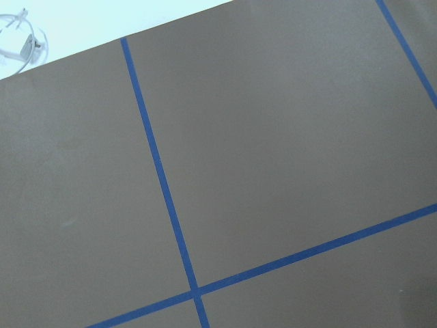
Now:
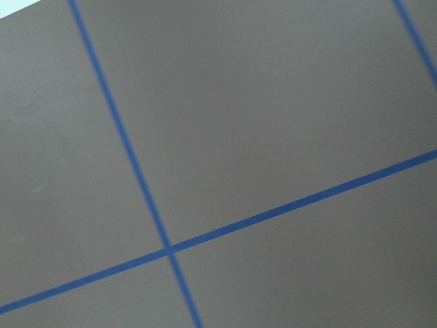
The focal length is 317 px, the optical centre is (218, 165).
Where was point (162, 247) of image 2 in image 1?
[189, 289]
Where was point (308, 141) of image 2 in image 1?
[336, 185]
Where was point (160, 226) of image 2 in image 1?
[190, 264]
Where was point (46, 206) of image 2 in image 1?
[74, 240]
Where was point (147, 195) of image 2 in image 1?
[178, 232]
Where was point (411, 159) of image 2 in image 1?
[433, 205]
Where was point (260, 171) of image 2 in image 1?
[291, 212]
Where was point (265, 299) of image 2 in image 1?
out of view
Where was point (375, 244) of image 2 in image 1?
[406, 288]
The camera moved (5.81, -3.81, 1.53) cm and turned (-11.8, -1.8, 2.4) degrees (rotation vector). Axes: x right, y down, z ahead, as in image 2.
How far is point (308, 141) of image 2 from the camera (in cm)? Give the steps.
In image 1: (336, 185)
Lens distortion: small
Corrected for the turn = (336, 185) rotated by (11.8, 1.8, -2.4) degrees = (348, 114)
Shift in x = 348 - 308 = 40 px
Pixels from centre = 348 - 218 = 130 px
Depth = (focal length · move right - pixels from centre · move ahead) / shift = (317 · 5.81 - 130 · 1.53) / 40 = (1841.77 - 198.9) / 40 = 1642.87 / 40 = 41.1 cm
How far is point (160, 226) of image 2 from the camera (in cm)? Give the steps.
In image 1: (190, 264)
Lens distortion: small
Corrected for the turn = (190, 264) rotated by (11.8, 1.8, -2.4) degrees = (204, 196)
Shift in x = 204 - 160 = 44 px
Pixels from centre = 204 - 218 = -14 px
Depth = (focal length · move right - pixels from centre · move ahead) / shift = (317 · 5.81 - (-14) · 1.53) / 44 = (1841.77 - (-21.42)) / 44 = 1863.19 / 44 = 42.3 cm
